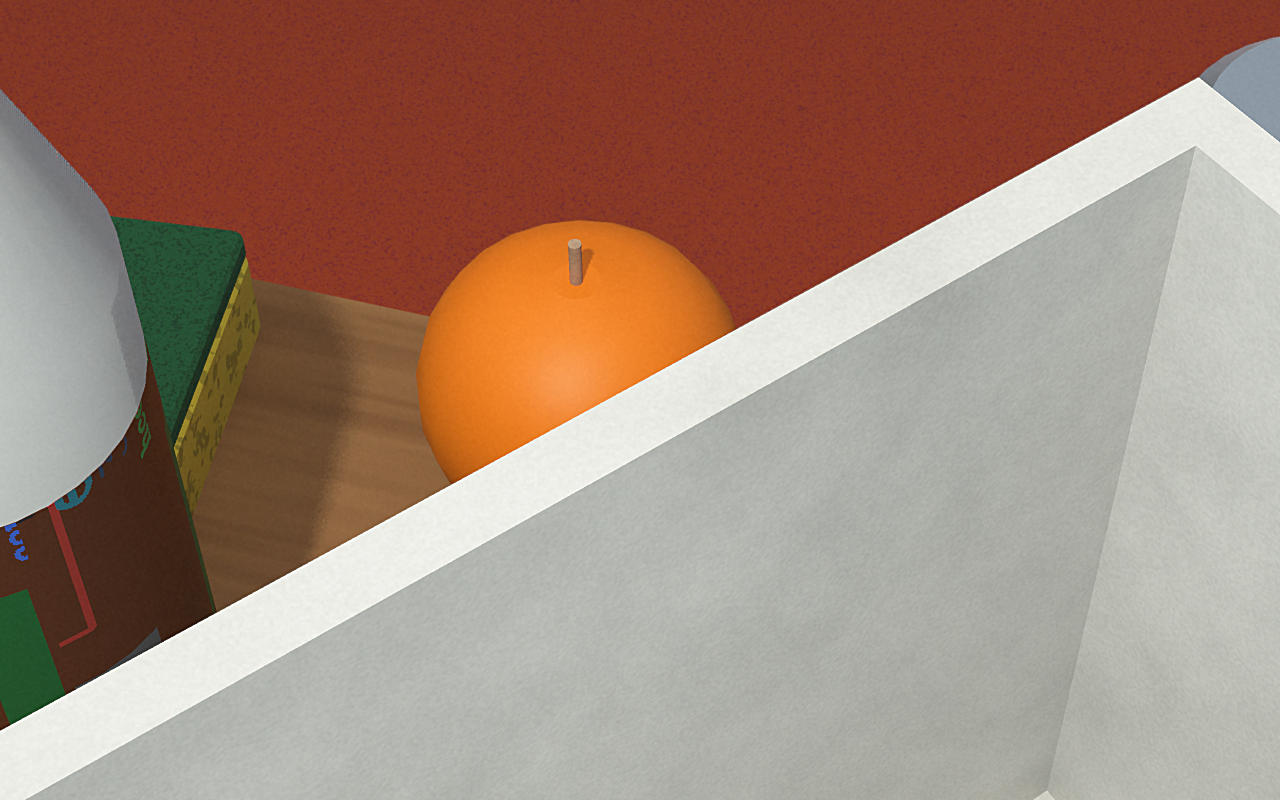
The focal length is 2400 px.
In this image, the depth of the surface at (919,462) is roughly 329 mm.
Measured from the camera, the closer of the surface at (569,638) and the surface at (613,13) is the surface at (569,638).
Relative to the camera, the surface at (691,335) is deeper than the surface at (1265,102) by 79 mm.
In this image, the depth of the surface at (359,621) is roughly 273 mm.
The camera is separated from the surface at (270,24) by 1663 mm.
